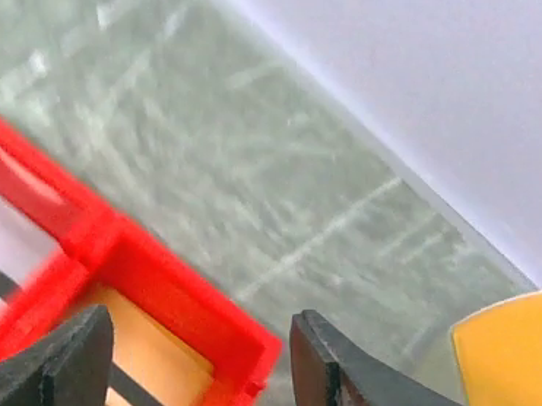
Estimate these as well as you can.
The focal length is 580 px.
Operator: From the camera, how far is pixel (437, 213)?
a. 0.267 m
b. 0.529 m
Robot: b
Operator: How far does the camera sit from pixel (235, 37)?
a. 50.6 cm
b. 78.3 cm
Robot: a
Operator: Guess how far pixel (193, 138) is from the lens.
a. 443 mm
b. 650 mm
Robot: a
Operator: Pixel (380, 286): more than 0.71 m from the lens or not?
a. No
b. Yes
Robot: a
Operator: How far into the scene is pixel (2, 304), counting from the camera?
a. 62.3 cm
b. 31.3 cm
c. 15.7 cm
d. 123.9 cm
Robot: b
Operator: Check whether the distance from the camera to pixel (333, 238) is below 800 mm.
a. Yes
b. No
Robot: a
